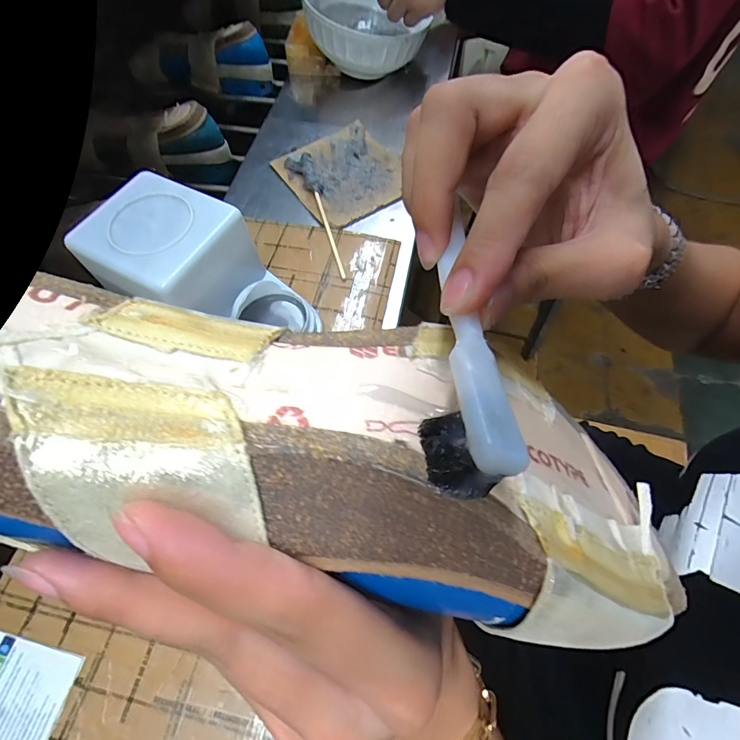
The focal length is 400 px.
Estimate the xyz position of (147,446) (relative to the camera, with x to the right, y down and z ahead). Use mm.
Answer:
(-50, 17, 90)

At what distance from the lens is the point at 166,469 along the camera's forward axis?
0.09 m

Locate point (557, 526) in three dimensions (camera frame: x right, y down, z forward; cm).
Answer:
(4.8, 4.0, 10.3)

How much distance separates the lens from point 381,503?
0.320 feet

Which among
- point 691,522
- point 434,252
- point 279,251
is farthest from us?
point 279,251

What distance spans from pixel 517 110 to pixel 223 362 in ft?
0.41

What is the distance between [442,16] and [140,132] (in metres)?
0.39

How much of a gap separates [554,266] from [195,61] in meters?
0.73

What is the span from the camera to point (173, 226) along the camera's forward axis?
1.018ft

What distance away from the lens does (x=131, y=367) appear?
0.328 ft

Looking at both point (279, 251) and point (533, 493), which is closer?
point (533, 493)

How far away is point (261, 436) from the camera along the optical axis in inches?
3.92

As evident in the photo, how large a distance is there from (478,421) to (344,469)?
35 mm

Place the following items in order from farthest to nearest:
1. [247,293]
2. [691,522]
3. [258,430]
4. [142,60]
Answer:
[142,60] → [247,293] → [691,522] → [258,430]

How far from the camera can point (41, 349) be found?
9.3 centimetres

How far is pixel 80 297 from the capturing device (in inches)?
4.32

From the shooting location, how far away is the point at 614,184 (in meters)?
0.14

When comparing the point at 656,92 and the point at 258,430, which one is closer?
the point at 258,430

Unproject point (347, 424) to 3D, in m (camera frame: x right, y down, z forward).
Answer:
(-0.006, 0.014, 0.106)

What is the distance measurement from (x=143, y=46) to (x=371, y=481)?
31.04 inches

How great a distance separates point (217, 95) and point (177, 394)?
2.408ft

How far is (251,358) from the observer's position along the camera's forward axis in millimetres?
114

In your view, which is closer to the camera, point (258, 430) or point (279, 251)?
point (258, 430)
